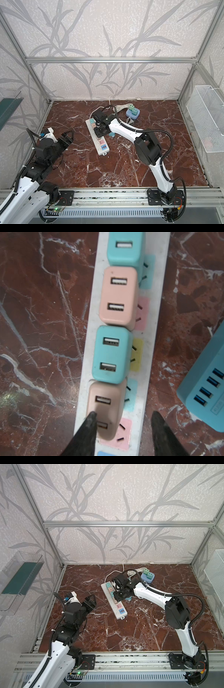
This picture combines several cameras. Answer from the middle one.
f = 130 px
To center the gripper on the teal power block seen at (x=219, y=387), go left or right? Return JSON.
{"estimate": "right"}
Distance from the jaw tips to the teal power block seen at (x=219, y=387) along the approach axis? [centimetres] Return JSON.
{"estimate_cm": 3.3}
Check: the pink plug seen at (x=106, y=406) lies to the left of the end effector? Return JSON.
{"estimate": true}
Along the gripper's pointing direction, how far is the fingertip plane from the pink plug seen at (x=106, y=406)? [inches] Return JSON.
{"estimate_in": 0.2}
